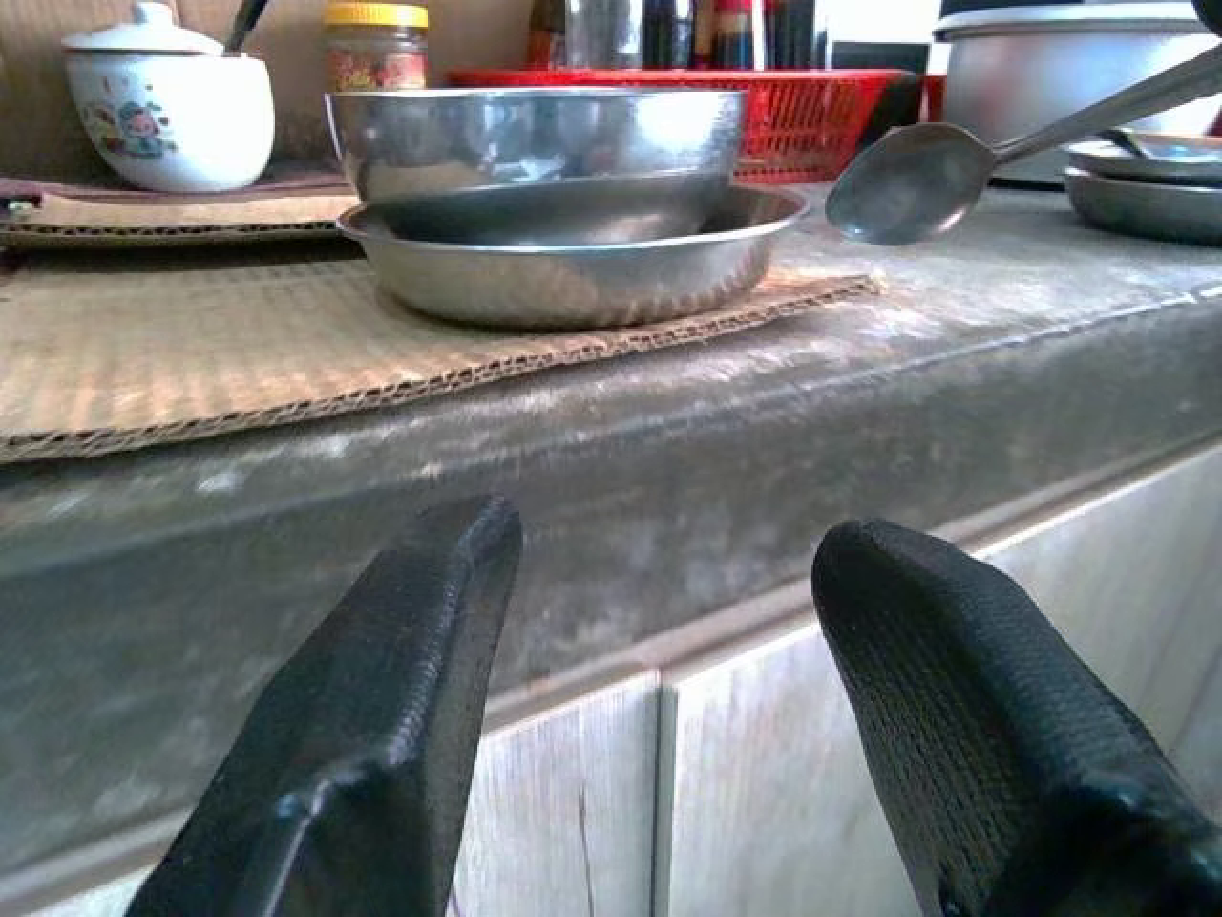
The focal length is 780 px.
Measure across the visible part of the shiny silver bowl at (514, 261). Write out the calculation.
Actual span ≈ 12.7 cm
Endpoints: (372, 266), (769, 253)
Span in the image = sqrt((769 - 372)^2 + (266 - 253)^2) = 397 px
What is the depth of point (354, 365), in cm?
21.3
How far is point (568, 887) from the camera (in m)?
0.274
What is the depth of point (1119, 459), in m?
0.349
